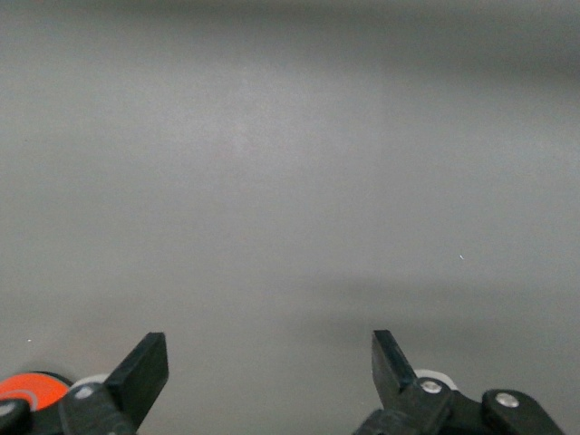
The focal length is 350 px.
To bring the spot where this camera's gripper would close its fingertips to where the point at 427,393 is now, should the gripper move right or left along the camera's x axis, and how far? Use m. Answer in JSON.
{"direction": "right", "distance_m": 0.050}

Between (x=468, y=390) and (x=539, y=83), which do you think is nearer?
(x=539, y=83)

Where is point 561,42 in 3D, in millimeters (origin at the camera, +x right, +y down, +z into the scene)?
(386, -258, 503)

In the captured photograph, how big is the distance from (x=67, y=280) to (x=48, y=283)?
34 millimetres

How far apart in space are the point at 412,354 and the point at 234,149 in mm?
428

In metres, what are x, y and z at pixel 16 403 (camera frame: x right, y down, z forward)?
(-0.079, 0.052, 0.100)

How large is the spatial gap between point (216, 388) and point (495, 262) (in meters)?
0.489

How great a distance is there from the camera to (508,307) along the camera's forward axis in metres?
0.540

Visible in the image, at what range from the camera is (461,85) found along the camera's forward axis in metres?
0.515

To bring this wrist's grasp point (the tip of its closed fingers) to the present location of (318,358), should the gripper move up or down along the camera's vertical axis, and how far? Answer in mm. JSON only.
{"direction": "down", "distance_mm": 158}

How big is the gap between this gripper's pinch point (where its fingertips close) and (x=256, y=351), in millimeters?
434

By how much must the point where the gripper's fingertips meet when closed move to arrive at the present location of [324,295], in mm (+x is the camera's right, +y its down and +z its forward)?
(61, 55, 390)

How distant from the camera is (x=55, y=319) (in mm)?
584

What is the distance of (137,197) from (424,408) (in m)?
0.549

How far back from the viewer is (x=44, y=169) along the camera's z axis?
0.562 metres

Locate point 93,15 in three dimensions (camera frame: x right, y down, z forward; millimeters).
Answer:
(-307, -317, 537)

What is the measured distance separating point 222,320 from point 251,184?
224 mm

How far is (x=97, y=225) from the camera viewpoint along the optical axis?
0.565 m

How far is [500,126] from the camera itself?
0.517m

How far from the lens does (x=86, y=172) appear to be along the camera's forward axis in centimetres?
55.9

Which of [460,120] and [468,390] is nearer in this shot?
[460,120]

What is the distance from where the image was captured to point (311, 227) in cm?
54.6

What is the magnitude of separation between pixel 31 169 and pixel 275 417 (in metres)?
0.568

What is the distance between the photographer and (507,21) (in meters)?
0.504

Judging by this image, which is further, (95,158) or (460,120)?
(95,158)
